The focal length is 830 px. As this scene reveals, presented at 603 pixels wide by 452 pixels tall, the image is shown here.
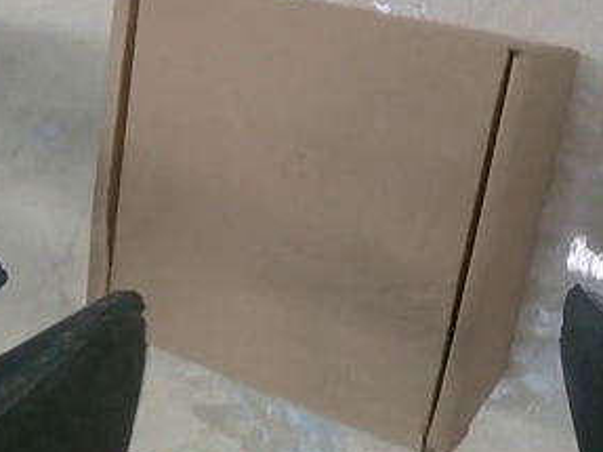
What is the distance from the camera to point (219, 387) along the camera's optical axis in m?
0.309

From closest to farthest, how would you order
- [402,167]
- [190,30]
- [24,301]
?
[402,167], [190,30], [24,301]

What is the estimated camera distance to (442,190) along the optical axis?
189mm

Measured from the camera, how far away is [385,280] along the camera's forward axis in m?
0.201

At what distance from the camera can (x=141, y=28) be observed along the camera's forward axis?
0.221 m

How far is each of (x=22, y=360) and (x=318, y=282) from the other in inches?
4.24

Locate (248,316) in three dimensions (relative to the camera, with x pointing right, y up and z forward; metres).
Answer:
(-0.014, -0.024, 0.222)

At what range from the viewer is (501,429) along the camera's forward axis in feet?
0.851

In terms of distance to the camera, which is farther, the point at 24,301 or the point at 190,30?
the point at 24,301

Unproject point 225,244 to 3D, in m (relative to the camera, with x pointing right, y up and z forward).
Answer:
(-0.020, -0.005, 0.221)

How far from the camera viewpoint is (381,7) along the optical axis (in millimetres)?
252

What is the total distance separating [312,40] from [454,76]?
3.7cm

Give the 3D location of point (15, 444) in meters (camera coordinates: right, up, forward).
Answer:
(-0.032, -0.025, 0.097)

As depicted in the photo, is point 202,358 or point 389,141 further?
point 202,358

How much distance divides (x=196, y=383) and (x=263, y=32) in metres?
0.156

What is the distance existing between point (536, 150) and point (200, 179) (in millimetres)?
88

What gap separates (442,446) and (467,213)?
0.196ft

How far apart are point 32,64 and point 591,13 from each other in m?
0.209

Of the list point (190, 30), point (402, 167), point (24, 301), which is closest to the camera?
point (402, 167)

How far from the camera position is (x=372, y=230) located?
0.655 ft

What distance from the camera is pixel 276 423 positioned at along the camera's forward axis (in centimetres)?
30.0

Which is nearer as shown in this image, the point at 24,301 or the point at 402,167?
the point at 402,167

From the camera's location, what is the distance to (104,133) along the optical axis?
0.765 feet
